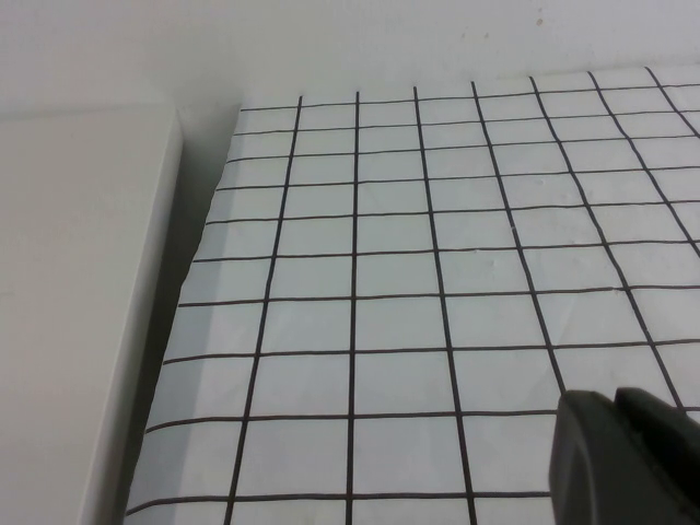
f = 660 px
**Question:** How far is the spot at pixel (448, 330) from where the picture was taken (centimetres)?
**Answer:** The spot at pixel (448, 330) sits about 35.2 centimetres away.

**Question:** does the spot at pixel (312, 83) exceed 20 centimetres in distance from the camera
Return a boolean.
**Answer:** true

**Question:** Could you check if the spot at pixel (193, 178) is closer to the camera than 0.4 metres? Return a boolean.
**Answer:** false

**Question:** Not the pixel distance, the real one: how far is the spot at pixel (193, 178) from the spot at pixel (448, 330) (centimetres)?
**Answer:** Around 37.4 centimetres, point to point.

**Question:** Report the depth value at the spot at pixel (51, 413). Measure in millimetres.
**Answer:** Around 326 millimetres.

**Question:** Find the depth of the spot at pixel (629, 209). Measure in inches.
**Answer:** I'd estimate 16.7 inches.

